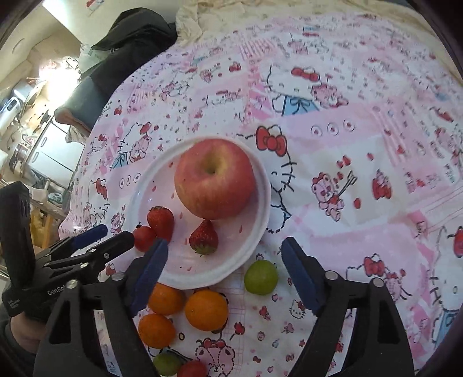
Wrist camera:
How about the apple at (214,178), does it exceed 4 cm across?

Yes.

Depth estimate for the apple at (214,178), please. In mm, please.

Its depth is about 157 mm.

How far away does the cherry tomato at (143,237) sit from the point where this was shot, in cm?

Its depth is about 19.6 cm.

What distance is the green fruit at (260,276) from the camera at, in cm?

About 14.1 cm from the camera.

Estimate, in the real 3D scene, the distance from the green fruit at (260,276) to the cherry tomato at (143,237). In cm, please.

Straight line: 14.1 cm.

